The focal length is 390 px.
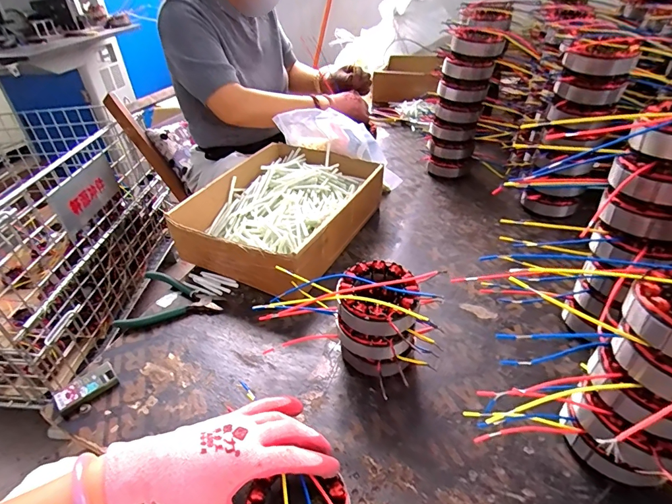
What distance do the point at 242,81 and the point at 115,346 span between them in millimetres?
649

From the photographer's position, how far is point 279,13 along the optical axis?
6.037ft

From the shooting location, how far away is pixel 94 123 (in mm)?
1261

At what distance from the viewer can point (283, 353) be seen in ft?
1.607

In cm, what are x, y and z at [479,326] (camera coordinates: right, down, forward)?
(18.4, 9.7, 53.1)

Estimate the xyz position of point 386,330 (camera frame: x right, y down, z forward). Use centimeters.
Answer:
(4.9, 8.0, 40.8)

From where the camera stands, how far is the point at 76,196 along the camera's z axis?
929mm

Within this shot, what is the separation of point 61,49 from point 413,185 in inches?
54.83

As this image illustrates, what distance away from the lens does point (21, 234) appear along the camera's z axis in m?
1.094

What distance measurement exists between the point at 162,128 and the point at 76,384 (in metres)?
0.872

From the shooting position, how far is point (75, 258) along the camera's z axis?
3.087 feet

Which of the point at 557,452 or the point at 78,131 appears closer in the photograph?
the point at 557,452

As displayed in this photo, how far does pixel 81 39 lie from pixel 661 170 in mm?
1728

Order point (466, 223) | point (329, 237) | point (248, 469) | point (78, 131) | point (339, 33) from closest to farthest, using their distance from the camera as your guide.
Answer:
1. point (248, 469)
2. point (329, 237)
3. point (466, 223)
4. point (78, 131)
5. point (339, 33)

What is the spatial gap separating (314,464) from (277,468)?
1.20 inches

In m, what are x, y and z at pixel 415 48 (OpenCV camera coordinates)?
(0.259, -0.681, 1.349)

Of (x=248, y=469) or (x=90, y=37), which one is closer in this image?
(x=248, y=469)

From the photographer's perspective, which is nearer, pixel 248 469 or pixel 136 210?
pixel 248 469

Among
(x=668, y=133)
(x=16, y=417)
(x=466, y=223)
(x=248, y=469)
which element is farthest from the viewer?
(x=16, y=417)

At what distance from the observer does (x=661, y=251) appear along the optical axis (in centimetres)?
41.1

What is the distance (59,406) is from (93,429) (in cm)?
5.3

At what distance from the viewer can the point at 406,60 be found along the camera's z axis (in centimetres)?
134.2

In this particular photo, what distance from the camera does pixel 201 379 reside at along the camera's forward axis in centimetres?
46.0
